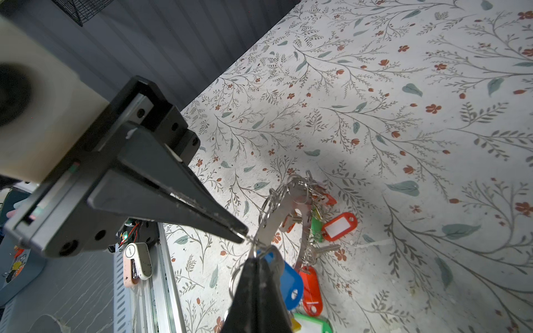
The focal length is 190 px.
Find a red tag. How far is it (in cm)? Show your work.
Pixel: (343, 223)
Edge pixels: (323, 236), (355, 217)
Span in pixels = √((355 − 323)² + (236 − 217)²) = 37 px
Real span ≈ 4.6 cm
Depth = focal length × real span ÷ span in pixels = 190 × 4.6 ÷ 37 = 23.6 cm
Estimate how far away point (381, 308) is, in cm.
19.6
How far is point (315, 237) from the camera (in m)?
0.244
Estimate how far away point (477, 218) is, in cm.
19.7
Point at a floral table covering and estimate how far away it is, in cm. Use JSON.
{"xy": [380, 95], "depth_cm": 31.6}
